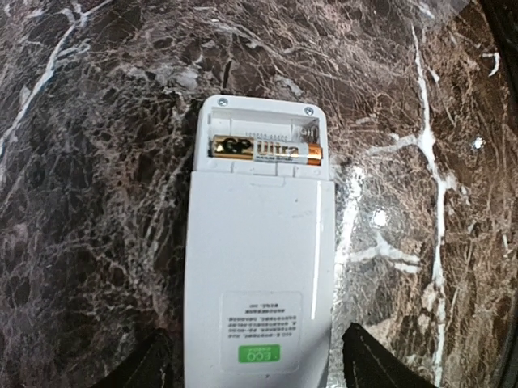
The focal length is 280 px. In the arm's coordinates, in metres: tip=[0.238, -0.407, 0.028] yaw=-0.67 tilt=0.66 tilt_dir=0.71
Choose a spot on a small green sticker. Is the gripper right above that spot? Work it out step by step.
Small green sticker: pixel (254, 353)
Where the gripper would land: (258, 342)
Gap right in the image ~ -0.002 m
Gap up in the image ~ -0.003 m
Image right, in the arm's axes = (cos(yaw), sin(yaw)) = (cos(-0.67), sin(-0.67)) = (0.784, -0.621)
Image up, in the arm's axes = (-sin(yaw), cos(yaw)) = (0.621, 0.784)
Move = gap right * image right + gap up * image up = -0.002 * (0.784, -0.621) + (-0.003) * (0.621, 0.784) = (-0.003, -0.001) m
Goal = tip + move = (0.238, -0.407) + (-0.003, -0.001) = (0.235, -0.408) m
Length of the move = sqrt((-0.003)**2 + (-0.001)**2) = 0.003 m
Lined up (within 0.02 m)? 0.003 < 0.02, so yes
